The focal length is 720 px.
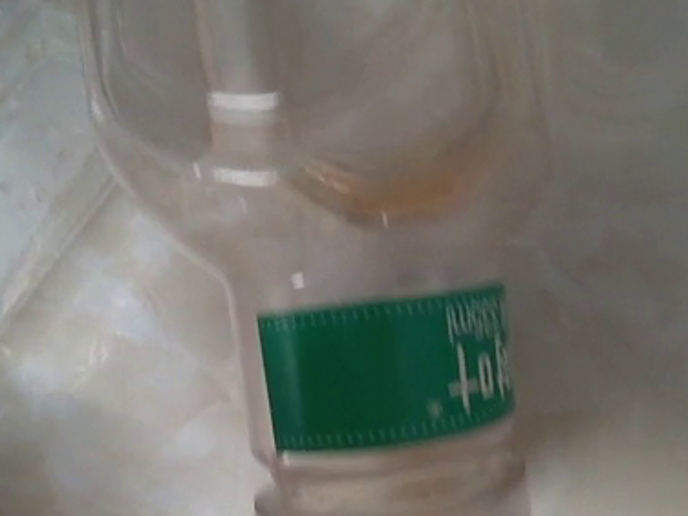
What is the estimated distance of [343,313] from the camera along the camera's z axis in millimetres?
89

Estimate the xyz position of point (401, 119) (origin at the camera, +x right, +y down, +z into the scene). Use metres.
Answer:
(0.011, -0.025, 0.136)

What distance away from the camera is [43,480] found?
0.520 ft

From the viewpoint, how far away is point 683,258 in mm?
122

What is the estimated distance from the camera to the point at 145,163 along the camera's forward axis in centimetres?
15.1

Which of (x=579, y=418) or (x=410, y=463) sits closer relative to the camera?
(x=410, y=463)

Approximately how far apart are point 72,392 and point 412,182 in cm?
8.6

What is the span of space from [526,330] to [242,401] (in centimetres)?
5.8

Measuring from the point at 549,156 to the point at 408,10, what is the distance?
0.04 metres

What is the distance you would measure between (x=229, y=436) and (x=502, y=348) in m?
0.07

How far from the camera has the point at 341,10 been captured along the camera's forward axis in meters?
0.14

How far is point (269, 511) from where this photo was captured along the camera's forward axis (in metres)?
0.09

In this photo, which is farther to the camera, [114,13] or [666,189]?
[114,13]

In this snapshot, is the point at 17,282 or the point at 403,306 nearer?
the point at 403,306

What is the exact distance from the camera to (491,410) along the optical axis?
0.09 m

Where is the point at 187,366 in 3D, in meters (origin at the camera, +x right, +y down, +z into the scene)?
(-0.032, 0.022, 0.149)

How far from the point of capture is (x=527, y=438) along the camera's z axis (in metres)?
0.13

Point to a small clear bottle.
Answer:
(383,387)
